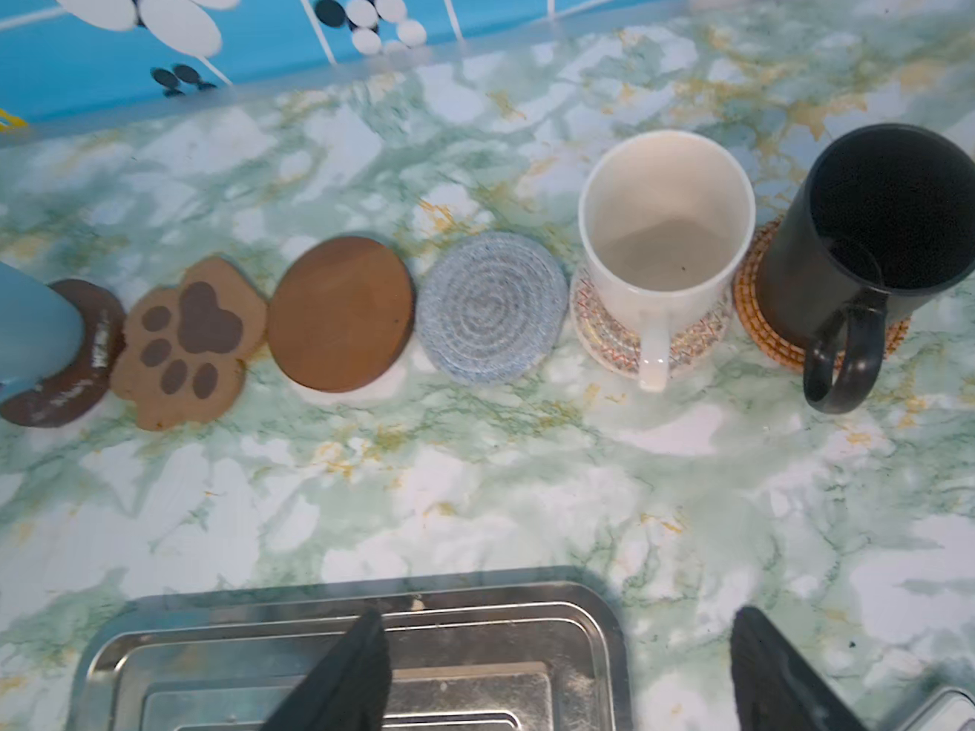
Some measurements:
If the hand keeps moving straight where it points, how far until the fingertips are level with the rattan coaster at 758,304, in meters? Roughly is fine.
0.24
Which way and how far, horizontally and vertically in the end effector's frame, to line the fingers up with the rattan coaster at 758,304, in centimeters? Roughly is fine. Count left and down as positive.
(-14, 3)
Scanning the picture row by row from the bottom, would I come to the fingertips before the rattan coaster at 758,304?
yes
